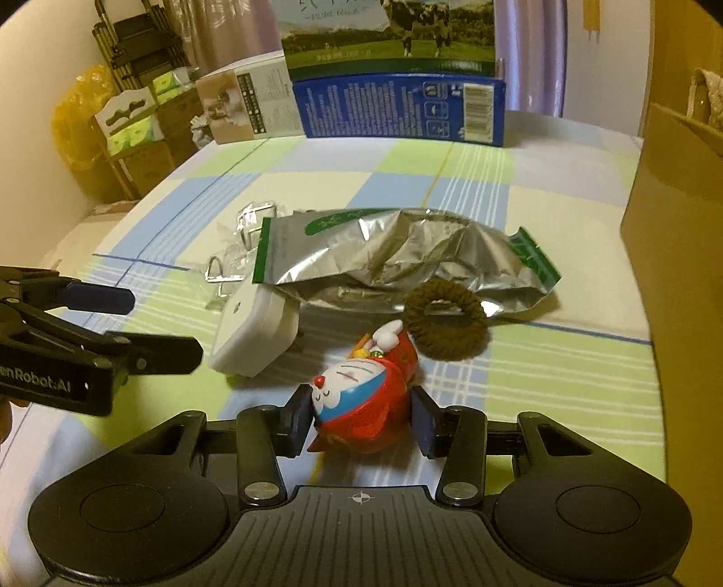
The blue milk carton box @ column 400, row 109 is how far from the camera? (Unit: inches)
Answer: 14.5 in
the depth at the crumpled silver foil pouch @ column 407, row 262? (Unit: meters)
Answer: 0.194 m
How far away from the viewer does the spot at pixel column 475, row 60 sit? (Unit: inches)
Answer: 11.4 in
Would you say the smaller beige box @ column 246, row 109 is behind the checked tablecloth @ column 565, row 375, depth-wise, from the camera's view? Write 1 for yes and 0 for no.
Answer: 1
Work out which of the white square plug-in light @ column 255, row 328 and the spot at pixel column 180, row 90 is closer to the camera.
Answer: the white square plug-in light @ column 255, row 328
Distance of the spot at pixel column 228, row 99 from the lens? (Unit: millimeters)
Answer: 431 mm
